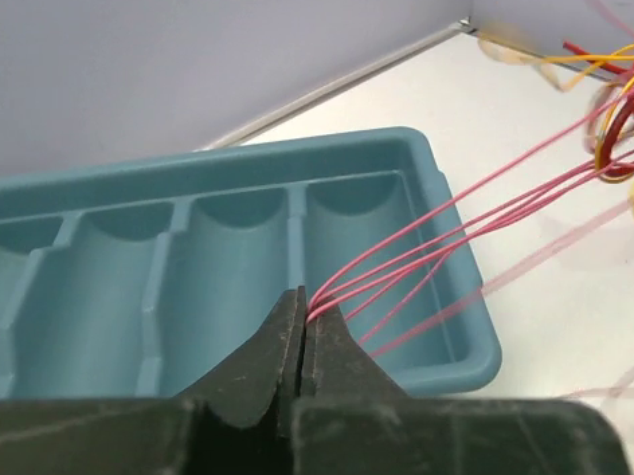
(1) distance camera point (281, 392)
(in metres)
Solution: 0.080
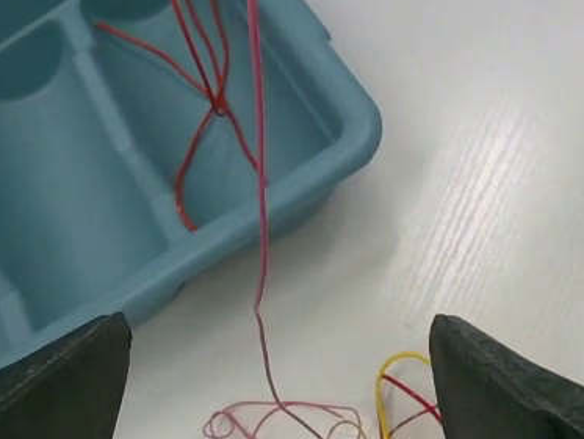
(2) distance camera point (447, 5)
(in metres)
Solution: 0.455
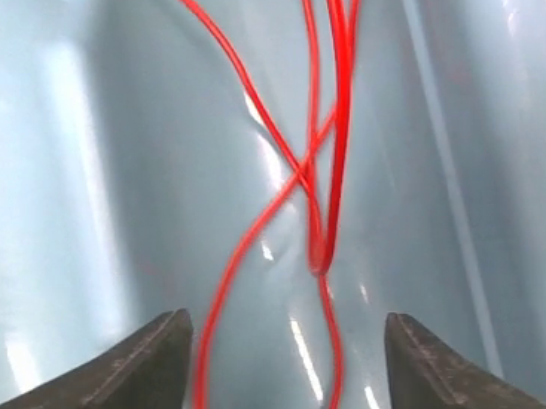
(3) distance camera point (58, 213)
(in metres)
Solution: 0.247
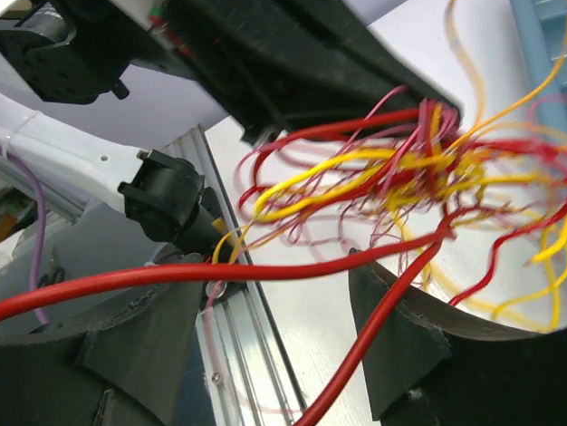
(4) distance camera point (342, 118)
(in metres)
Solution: 0.175
